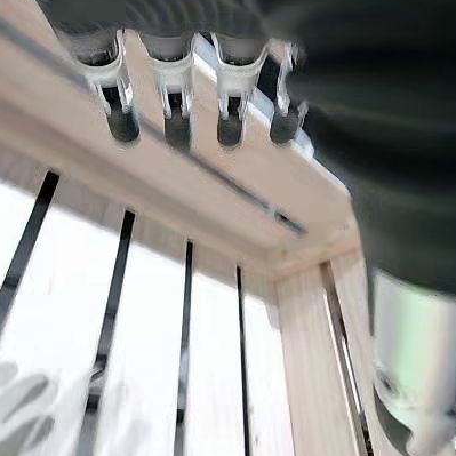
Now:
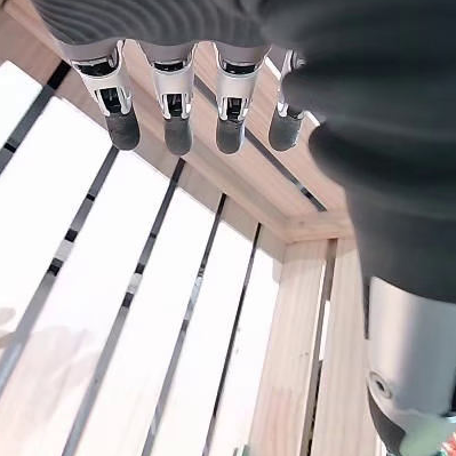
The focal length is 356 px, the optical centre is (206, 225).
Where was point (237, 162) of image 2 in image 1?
[196, 200]
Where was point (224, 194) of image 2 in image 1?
[189, 239]
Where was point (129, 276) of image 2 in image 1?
[89, 372]
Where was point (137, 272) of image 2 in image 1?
[99, 365]
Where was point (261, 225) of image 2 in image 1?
[240, 267]
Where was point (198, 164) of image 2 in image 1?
[150, 211]
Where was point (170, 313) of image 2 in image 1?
[159, 404]
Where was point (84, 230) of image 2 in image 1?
[6, 328]
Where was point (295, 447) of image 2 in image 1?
out of view
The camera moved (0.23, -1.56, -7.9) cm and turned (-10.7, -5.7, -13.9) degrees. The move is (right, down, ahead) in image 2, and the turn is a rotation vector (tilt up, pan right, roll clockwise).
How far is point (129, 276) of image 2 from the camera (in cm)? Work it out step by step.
Match in image 1: (89, 372)
Lens distortion: small
With the camera's turn undone = (89, 372) rotated by (10.7, 5.7, 13.9) degrees = (110, 271)
Shift in x = 110 − 129 = -19 px
Pixels from centre = 110 − 206 = -96 px
Depth = (focal length × move right − pixels from centre × move ahead) / shift = (356 × 0.23 − (-96) × (-7.9)) / (-19) = (81.88 − 758.4) / (-19) = -676.52 / (-19) = 35.6 cm
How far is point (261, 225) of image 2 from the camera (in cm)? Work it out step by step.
Match in image 1: (240, 267)
Lens distortion: small
With the camera's turn undone = (240, 267) rotated by (10.7, 5.7, 13.9) degrees = (272, 212)
Shift in y = 212 − 225 = -13 px
Pixels from centre = 212 − 225 = -13 px
Depth = (focal length × move down − pixels from centre × move ahead) / shift = (356 × (-1.56) − (-13) × (-7.9)) / (-13) = (-555.36 − 102.7) / (-13) = -658.06 / (-13) = 50.6 cm
